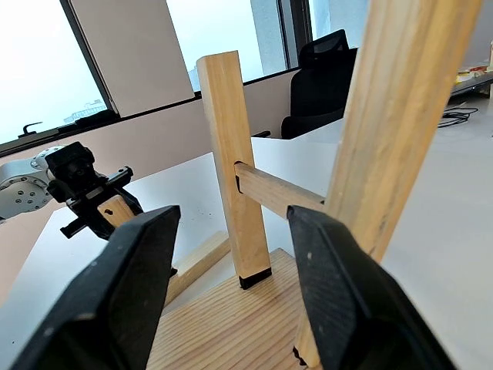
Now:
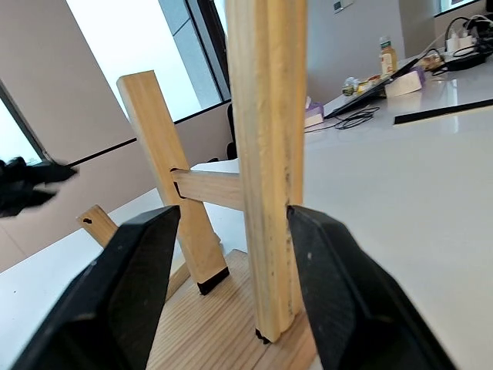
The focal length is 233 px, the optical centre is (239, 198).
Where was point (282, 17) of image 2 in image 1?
[445, 45]
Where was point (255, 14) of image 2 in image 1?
[413, 40]
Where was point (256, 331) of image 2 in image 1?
[294, 348]
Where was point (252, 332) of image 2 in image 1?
[289, 347]
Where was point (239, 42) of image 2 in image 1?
[377, 69]
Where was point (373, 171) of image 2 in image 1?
[457, 193]
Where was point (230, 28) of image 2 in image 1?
[367, 50]
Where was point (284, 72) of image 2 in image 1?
[423, 112]
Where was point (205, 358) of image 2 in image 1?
[239, 357]
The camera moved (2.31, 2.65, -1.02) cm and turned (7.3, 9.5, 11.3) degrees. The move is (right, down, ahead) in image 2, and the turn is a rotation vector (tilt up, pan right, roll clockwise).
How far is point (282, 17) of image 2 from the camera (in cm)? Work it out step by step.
Same point in image 1: (445, 45)
Lens distortion: small
With the camera's turn undone = (445, 45) rotated by (-7.3, -9.5, -11.3) degrees = (349, 71)
Disparity in x = 349 - 282 = 67 px
Pixels from centre = 349 - 239 = 110 px
Depth = (focal length * move right - pixels from centre * move ahead) / disparity = (233 * 2.31 - 110 * (-1.02)) / 67 = (538.23 - (-112.2)) / 67 = 650.43 / 67 = 9.7 cm
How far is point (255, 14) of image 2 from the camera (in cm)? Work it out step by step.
Same point in image 1: (413, 40)
Lens distortion: small
With the camera's turn undone = (413, 40) rotated by (-7.3, -9.5, -11.3) degrees = (324, 69)
Disparity in x = 324 - 255 = 69 px
Pixels from centre = 324 - 239 = 85 px
Depth = (focal length * move right - pixels from centre * move ahead) / disparity = (233 * 2.31 - 85 * (-1.02)) / 69 = (538.23 - (-86.7)) / 69 = 624.93 / 69 = 9.1 cm
